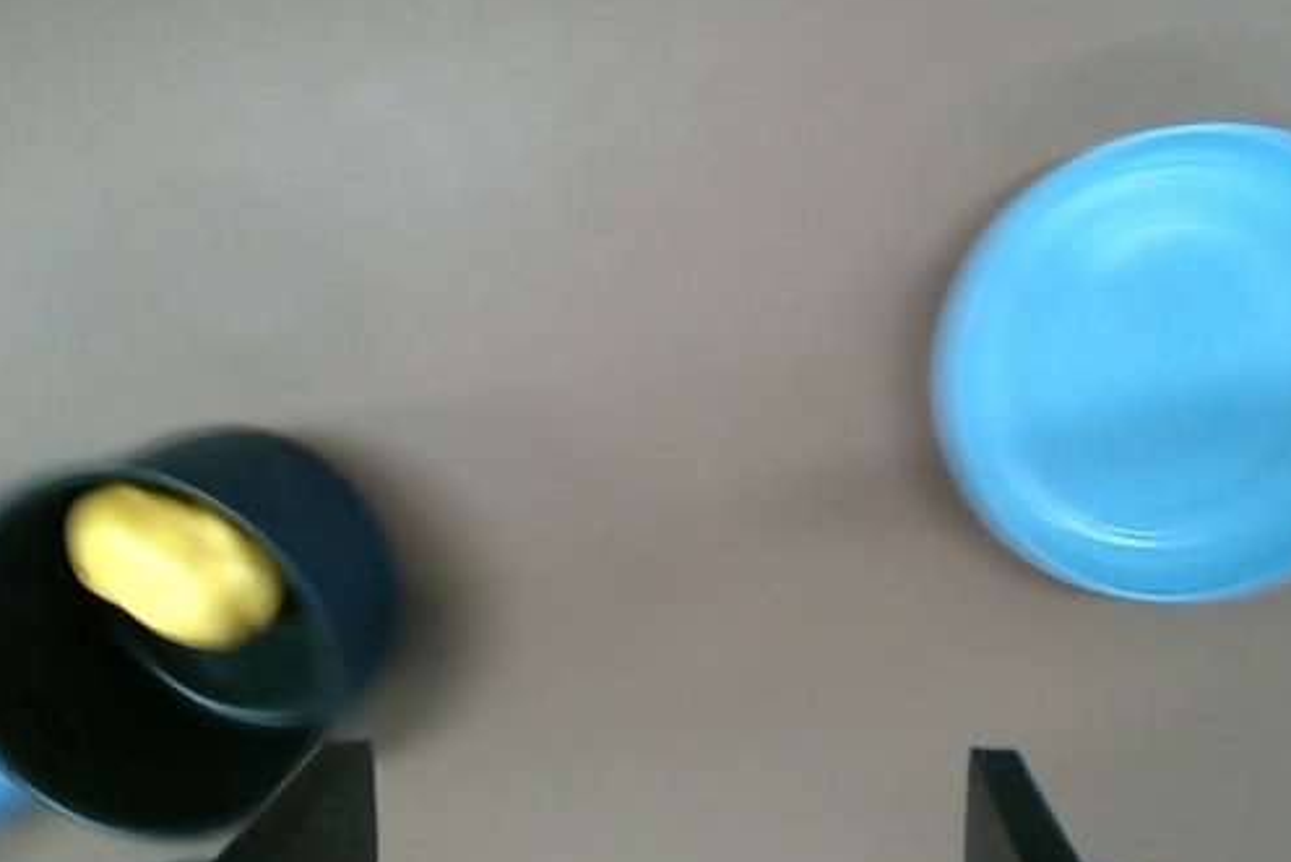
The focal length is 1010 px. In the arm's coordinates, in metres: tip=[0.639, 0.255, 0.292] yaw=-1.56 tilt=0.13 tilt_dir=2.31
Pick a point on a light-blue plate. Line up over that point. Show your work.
Light-blue plate: at (1193, 381)
Spot straight below the gripper: (777, 402)
Gap right in the image ≈ 0.180 m
Gap up in the image ≈ 0.012 m
Image right, in the arm's axes = (cos(yaw), sin(yaw)) = (cos(-1.56), sin(-1.56)) = (0.011, -1.000)
Image up, in the arm's axes = (-sin(yaw), cos(yaw)) = (1.000, 0.011)
Move = gap right × image right + gap up × image up = 0.180 × (0.011, -1.000) + 0.012 × (1.000, 0.011) = (0.014, -0.180) m
Goal = tip + move = (0.639, 0.255) + (0.014, -0.180) = (0.653, 0.075) m
Distance to move = √(0.014² + (-0.180)²) = 0.181 m
Lined up to begin with (within 0.02 m)? 0.181 ≥ 0.02, so no
